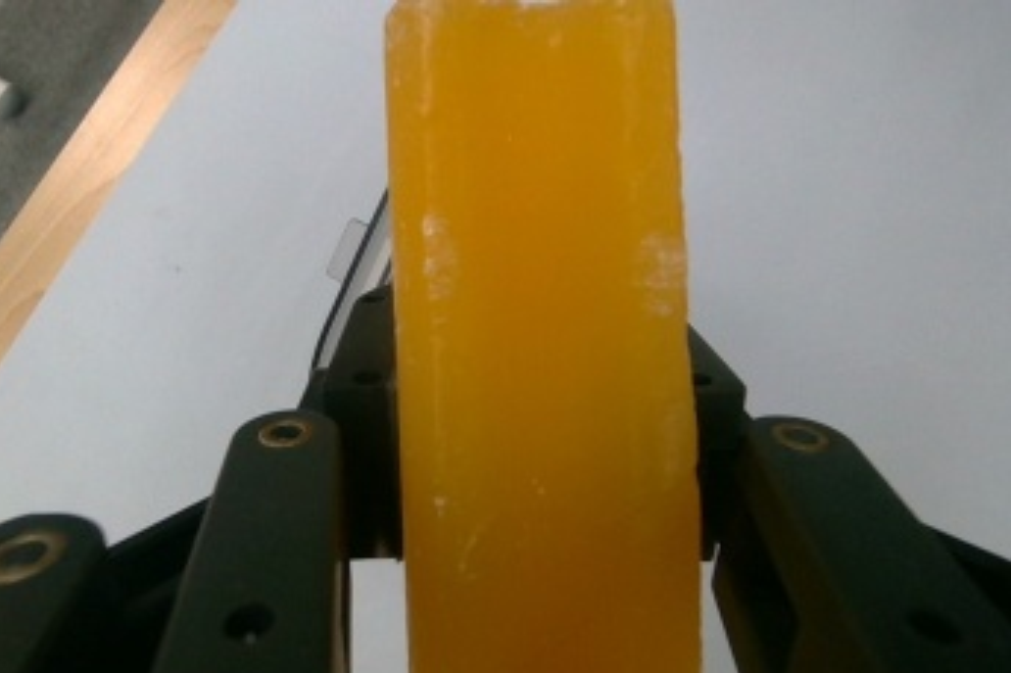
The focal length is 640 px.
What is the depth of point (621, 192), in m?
0.075
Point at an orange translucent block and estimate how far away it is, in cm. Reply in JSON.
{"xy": [548, 454], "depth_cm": 7.4}
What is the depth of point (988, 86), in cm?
23.8
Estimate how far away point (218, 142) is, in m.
0.296
